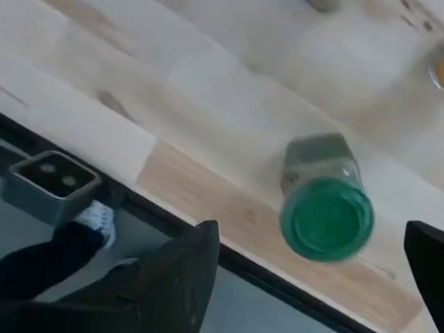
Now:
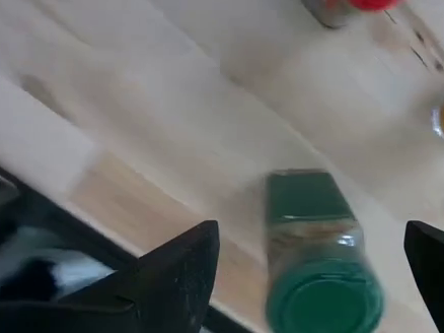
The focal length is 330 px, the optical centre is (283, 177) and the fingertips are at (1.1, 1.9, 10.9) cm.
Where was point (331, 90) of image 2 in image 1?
[335, 64]
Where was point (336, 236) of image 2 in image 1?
[335, 169]
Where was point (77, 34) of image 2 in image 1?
[132, 52]
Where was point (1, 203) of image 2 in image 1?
[91, 188]
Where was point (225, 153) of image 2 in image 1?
[253, 130]
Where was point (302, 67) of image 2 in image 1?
[307, 49]
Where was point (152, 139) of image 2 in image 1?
[196, 127]
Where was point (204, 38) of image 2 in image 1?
[224, 39]
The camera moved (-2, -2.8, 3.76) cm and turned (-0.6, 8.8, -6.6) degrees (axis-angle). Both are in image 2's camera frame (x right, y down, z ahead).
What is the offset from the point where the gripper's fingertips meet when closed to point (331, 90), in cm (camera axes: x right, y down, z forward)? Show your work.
Same point in image 1: (335, 64)
Lens distortion: small
Corrected for the turn = (335, 64) rotated by (0.6, -8.8, 6.6) degrees = (297, 66)
Disparity in x = 297 - 331 = -34 px
Pixels from centre = 297 - 283 = 14 px
Depth = (focal length * move right - pixels from centre * move ahead) / disparity = (330 * (-2) - 14 * 3.76) / (-34) = (-660 - 52.64) / (-34) = -712.64 / (-34) = 21.0 cm
Right of the camera = (x - centre x) * depth / focal length = (331 - 283) * 21.0 / 330 = 3.1 cm
Down from the camera = (y - centre y) * depth / focal length = (90 - 177) * 21.0 / 330 = -5.5 cm
From the fingertips = (right, down, depth) - fingertips = (3.1, -5.5, 21.0) - (1.1, 1.9, 10.9) = (2.0, -7.4, 10.1) cm
Is that point where the fingertips would close? no
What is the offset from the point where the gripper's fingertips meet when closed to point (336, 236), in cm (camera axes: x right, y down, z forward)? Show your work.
Same point in image 1: (335, 169)
Lens distortion: small
Corrected for the turn = (335, 169) rotated by (0.6, -8.8, 6.6) degrees = (285, 169)
Disparity in y = 169 - 236 = -67 px
Pixels from centre = 169 - 177 = -8 px
Depth = (focal length * move down - pixels from centre * move ahead) / disparity = (330 * (-2.8) - (-8) * 3.76) / (-67) = (-924 - (-30.08)) / (-67) = -893.92 / (-67) = 13.3 cm
Right of the camera = (x - centre x) * depth / focal length = (336 - 283) * 13.3 / 330 = 2.1 cm
Down from the camera = (y - centre y) * depth / focal length = (236 - 177) * 13.3 / 330 = 2.4 cm
From the fingertips = (right, down, depth) - fingertips = (2.1, 2.4, 13.3) - (1.1, 1.9, 10.9) = (1.0, 0.5, 2.4) cm
Is that point where the fingertips would close? no
